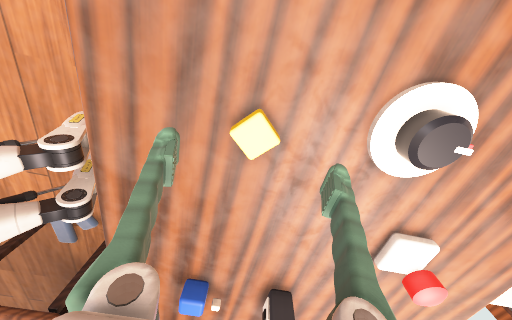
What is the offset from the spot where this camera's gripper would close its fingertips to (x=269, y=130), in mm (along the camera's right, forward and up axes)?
(18, 78, 39)

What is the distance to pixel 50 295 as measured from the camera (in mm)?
1874

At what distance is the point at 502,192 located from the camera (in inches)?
12.52

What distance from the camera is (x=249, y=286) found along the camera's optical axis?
17.52 inches

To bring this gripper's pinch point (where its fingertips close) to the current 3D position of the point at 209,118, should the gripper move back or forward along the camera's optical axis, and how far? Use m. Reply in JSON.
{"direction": "forward", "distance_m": 0.098}

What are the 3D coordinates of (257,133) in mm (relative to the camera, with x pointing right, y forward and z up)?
(2, 256, 33)

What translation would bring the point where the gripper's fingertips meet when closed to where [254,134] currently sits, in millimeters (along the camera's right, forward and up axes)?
(0, 80, 34)

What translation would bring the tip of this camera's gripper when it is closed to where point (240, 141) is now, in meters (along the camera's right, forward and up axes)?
(-0.018, 0.085, 0.026)

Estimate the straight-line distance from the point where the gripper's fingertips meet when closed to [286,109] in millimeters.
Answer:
120

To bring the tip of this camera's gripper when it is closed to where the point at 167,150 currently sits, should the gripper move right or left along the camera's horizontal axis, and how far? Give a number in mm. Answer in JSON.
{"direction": "left", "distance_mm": 58}

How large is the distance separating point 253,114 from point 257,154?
0.171 feet

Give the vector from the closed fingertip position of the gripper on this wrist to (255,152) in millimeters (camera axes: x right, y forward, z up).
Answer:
(1, 92, 12)

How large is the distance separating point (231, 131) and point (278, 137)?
2.37 inches

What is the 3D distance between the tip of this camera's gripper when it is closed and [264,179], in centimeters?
14.4

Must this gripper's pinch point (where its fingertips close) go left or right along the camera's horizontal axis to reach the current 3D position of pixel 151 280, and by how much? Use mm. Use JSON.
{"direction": "left", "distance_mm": 31}

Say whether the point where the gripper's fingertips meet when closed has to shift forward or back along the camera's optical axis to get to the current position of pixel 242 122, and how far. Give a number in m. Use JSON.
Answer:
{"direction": "forward", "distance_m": 0.078}

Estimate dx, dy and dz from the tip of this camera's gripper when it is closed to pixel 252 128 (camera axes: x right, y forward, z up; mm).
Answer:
(-3, 77, 41)

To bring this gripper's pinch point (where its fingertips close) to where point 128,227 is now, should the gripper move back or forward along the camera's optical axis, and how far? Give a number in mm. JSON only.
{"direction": "back", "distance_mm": 96}

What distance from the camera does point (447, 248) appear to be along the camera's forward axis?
14.86 inches

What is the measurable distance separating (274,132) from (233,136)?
2.05 inches
